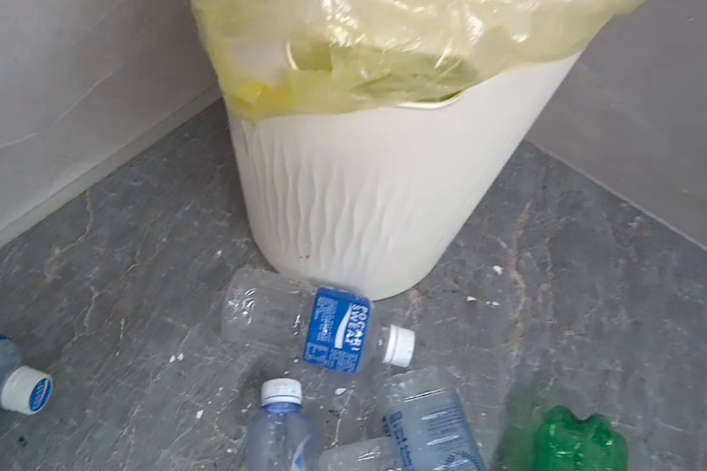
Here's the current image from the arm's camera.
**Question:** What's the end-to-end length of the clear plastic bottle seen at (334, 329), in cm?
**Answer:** 16.1

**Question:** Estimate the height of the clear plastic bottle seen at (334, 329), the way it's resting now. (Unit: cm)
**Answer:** 6.5

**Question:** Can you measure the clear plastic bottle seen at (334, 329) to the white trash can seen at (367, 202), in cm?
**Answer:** 10.8

